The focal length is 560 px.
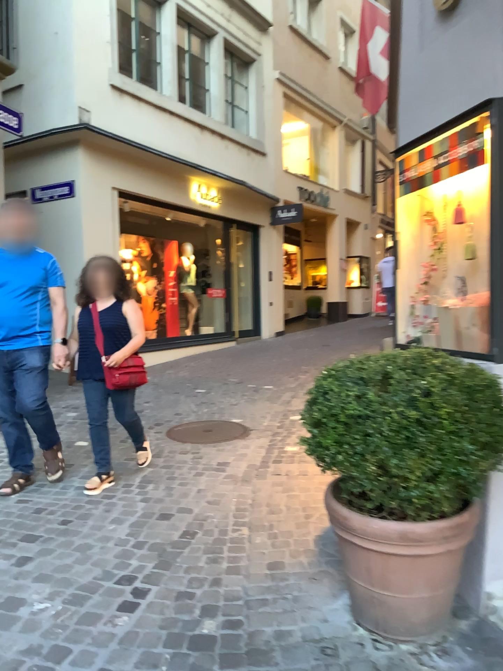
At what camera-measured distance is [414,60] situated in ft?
8.65

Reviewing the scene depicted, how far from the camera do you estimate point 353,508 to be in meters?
1.90

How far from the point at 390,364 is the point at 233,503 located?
158 centimetres

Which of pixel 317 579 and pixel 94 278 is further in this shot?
pixel 94 278

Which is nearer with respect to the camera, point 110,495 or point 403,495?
point 403,495

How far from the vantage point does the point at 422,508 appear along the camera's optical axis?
188 cm

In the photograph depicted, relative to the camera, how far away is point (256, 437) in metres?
4.60

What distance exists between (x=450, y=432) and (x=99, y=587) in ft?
5.28

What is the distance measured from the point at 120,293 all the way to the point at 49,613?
191 cm

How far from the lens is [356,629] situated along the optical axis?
6.63 ft

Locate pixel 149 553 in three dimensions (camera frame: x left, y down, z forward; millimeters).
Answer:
(481, 1070, 2658)

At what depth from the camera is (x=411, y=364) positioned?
2043mm

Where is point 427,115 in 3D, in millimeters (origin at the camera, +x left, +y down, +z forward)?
(-780, -940, 2467)

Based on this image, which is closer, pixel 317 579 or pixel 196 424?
pixel 317 579

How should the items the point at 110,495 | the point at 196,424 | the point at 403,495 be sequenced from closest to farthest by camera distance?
the point at 403,495
the point at 110,495
the point at 196,424

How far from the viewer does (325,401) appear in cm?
196

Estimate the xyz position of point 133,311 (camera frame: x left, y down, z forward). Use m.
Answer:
(0.73, -0.10, 3.51)

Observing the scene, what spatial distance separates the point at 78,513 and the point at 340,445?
6.22ft

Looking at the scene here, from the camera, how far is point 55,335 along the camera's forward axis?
11.4 feet

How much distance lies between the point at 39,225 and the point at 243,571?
2.40m

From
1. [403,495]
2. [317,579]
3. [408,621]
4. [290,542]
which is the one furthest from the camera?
[290,542]

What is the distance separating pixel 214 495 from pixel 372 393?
5.91 ft

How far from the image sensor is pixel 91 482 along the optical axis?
351 cm
